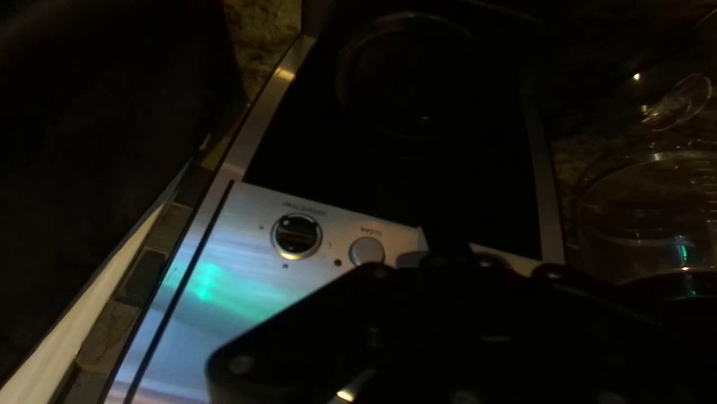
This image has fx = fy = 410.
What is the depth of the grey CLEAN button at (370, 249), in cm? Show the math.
Real size: about 1.5 cm
Endpoints: (348, 253), (384, 248)
Apparent size = sqrt((384 - 348)^2 + (253 - 248)^2) = 36 px
Depth = focal length * real size / apparent size = 410 * 1.5 / 36 = 17.1 cm
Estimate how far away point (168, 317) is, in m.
0.15
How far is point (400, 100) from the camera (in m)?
0.36
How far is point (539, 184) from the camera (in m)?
0.25
